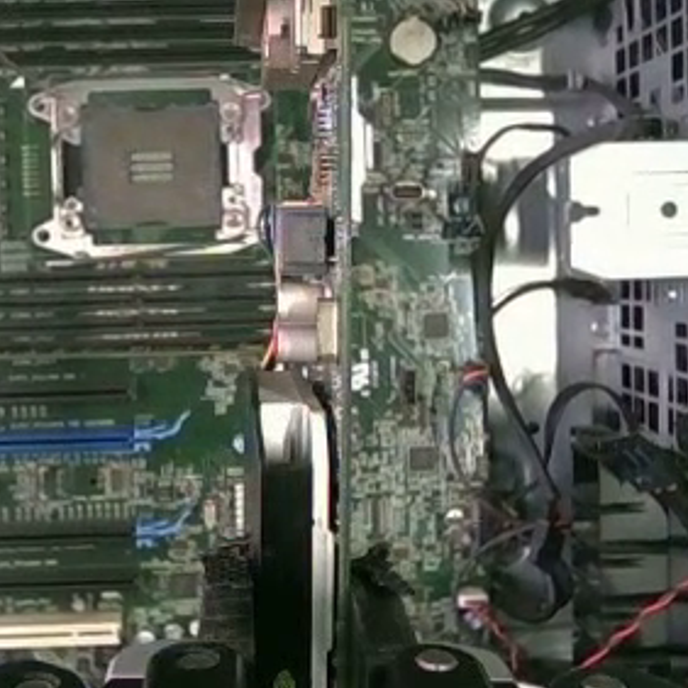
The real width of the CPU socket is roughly 86 millimeters.
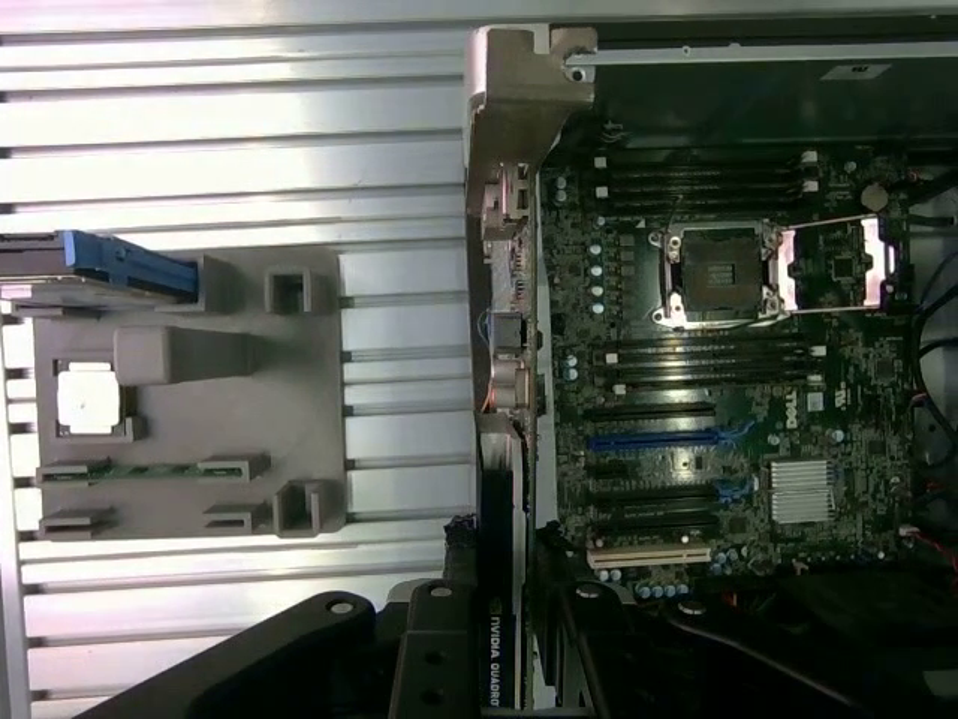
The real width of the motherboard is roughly 263 millimeters.
